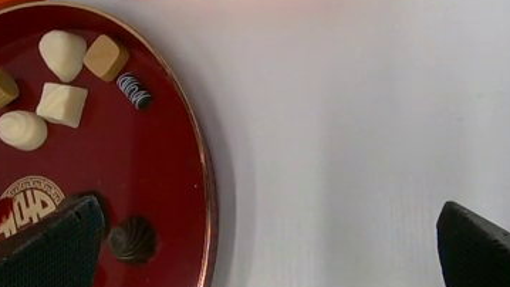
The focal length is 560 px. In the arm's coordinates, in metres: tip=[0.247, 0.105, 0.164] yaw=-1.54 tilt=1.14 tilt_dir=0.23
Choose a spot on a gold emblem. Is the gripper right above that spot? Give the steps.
Gold emblem: pixel (34, 195)
Spot straight below the gripper: (389, 245)
Gap right in the image: about -0.237 m
Gap up in the image: about 0.036 m
Image right, in the arm's axes = (cos(yaw), sin(yaw)) = (cos(-1.54), sin(-1.54)) = (0.031, -1.000)
Image up, in the arm's axes = (-sin(yaw), cos(yaw)) = (1.000, 0.031)
Move = gap right * image right + gap up * image up = -0.237 * (0.031, -1.000) + 0.036 * (1.000, 0.031) = (0.029, 0.238) m
New position = tip + move = (0.247, 0.105) + (0.029, 0.238) = (0.276, 0.343) m
Distance to move = sqrt(0.029^2 + 0.238^2) = 0.240 m
Lined up (within 0.02 m)? 0.240 >= 0.02, so no
